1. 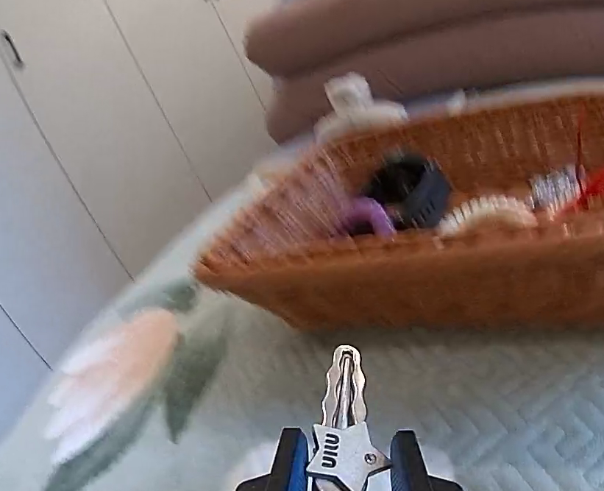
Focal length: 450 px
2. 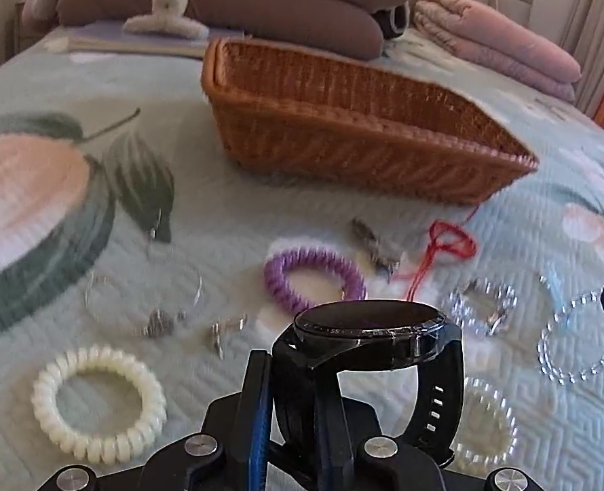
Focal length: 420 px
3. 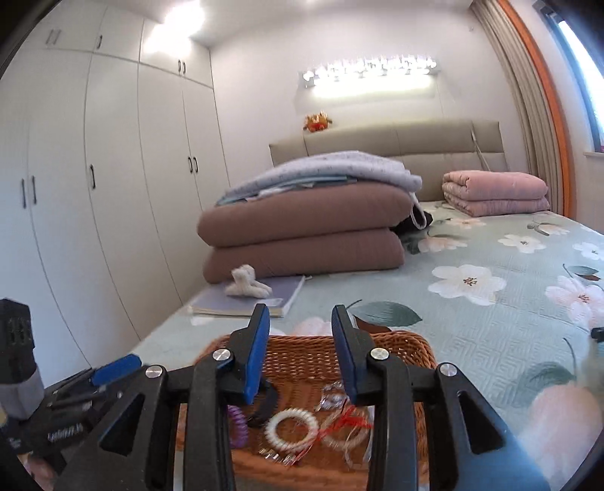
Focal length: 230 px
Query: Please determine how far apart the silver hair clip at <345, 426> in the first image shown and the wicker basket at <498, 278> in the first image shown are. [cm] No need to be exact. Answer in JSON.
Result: {"estimate_cm": 8}
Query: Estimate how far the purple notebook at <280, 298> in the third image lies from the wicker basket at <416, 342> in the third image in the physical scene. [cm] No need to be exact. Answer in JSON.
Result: {"estimate_cm": 34}
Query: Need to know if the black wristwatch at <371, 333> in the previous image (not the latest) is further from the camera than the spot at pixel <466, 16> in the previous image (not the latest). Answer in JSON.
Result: {"estimate": false}
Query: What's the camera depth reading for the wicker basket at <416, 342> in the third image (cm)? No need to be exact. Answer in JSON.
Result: {"estimate_cm": 23}
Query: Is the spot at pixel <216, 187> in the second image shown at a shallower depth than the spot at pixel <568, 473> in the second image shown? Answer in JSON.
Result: {"estimate": false}
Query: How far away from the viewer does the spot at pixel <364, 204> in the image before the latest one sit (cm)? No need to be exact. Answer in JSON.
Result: {"estimate_cm": 31}
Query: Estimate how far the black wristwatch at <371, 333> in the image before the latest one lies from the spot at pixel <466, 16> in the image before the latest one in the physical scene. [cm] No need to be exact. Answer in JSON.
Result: {"estimate_cm": 148}
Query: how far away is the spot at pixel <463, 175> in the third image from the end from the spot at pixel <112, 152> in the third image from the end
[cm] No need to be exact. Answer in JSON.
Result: {"estimate_cm": 118}
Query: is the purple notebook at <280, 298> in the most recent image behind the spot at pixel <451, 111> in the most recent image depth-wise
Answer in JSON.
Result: {"estimate": false}
